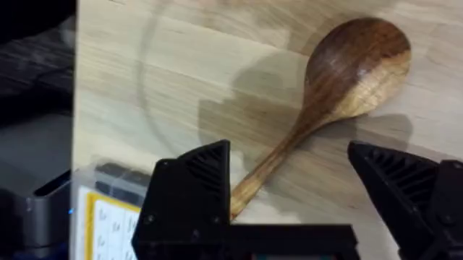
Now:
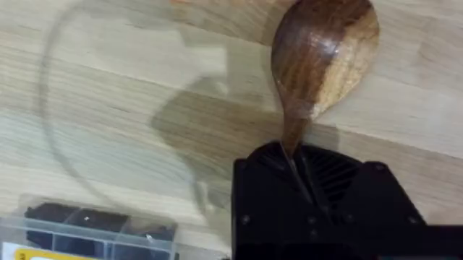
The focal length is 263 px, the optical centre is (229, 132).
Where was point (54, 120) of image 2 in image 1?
[116, 101]
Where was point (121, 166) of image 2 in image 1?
[161, 140]
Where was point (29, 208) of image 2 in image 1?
[97, 164]
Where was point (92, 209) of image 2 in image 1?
[139, 171]
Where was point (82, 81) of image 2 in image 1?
[136, 73]
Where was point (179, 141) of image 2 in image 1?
[205, 124]
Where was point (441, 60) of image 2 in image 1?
[450, 64]
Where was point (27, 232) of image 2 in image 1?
[96, 182]
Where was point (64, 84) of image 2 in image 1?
[124, 75]
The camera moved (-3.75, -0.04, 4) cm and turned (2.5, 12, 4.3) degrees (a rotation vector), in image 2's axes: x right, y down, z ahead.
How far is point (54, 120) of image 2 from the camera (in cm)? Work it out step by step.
Match in image 1: (116, 101)
Lens distortion: small
Corrected for the turn = (116, 101) rotated by (-2.5, -12, -4.3) degrees = (42, 121)
Shift in x = 42 - 54 = -12 px
Pixels from centre = 42 - 229 = -187 px
Depth = (focal length * move right - pixels from centre * move ahead) / shift = (263 * (-3.75) - (-187) * 4) / (-12) = (-986.25 - (-748)) / (-12) = -238.25 / (-12) = 19.9 cm
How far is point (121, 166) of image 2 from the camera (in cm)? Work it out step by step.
Match in image 1: (161, 140)
Lens distortion: small
Corrected for the turn = (161, 140) rotated by (-2.5, -12, -4.3) degrees = (99, 160)
Shift in x = 99 - 121 = -22 px
Pixels from centre = 99 - 229 = -130 px
Depth = (focal length * move right - pixels from centre * move ahead) / shift = (263 * (-3.75) - (-130) * 4) / (-22) = (-986.25 - (-520)) / (-22) = -466.25 / (-22) = 21.2 cm
